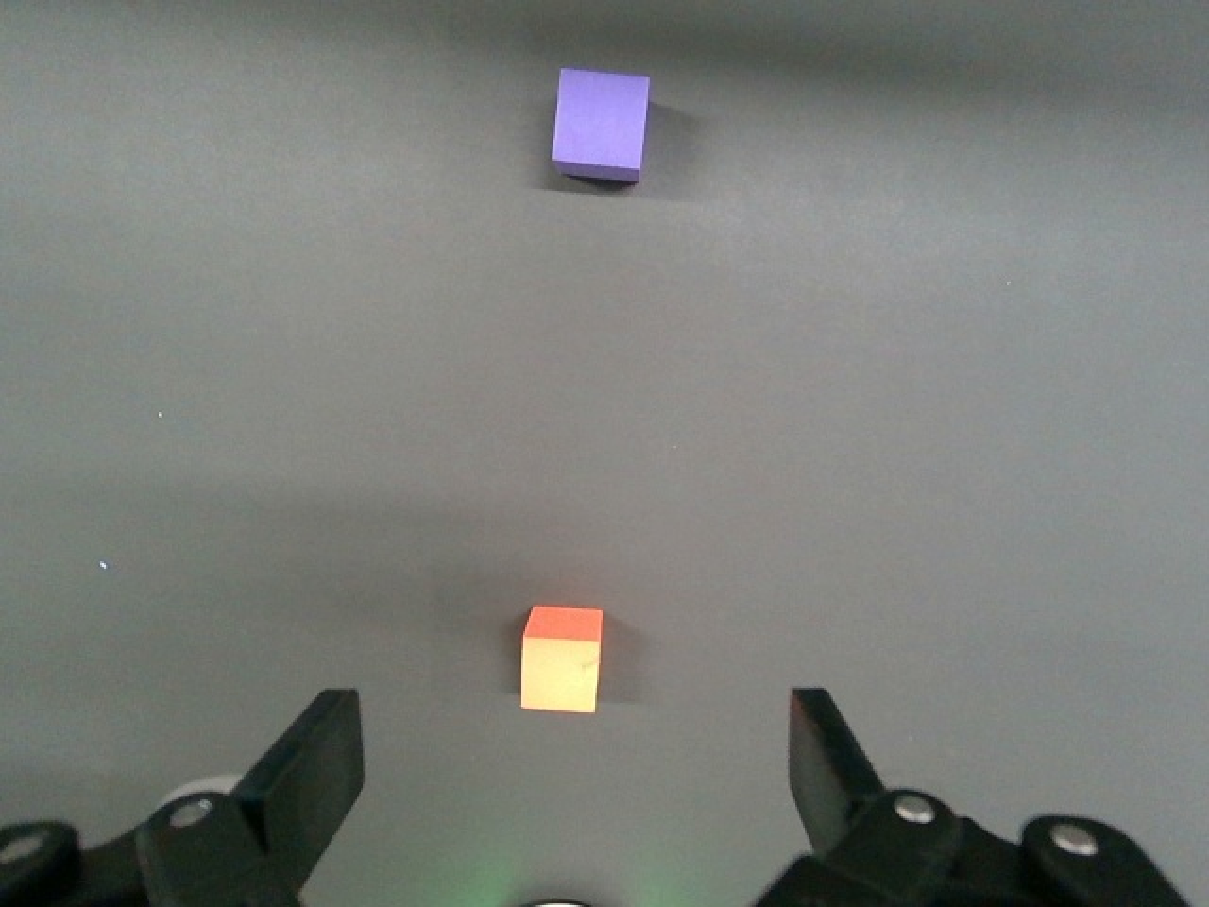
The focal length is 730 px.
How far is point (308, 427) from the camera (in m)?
0.607
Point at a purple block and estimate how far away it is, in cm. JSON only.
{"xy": [603, 123], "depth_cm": 49.5}
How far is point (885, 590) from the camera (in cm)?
61.9
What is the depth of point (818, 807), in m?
0.129
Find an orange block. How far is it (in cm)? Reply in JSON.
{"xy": [561, 662], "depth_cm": 57.7}
